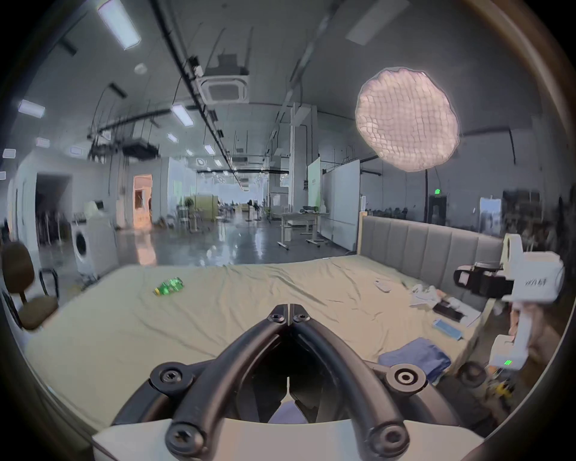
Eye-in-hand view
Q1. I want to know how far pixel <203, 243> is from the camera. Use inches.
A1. 152.4

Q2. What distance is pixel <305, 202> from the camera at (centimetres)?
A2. 632.3

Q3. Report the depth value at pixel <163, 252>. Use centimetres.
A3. 298.4

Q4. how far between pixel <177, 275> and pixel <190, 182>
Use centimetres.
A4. 680.6

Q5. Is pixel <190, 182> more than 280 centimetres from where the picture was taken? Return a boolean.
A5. True

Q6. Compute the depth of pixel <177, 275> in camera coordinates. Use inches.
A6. 36.3

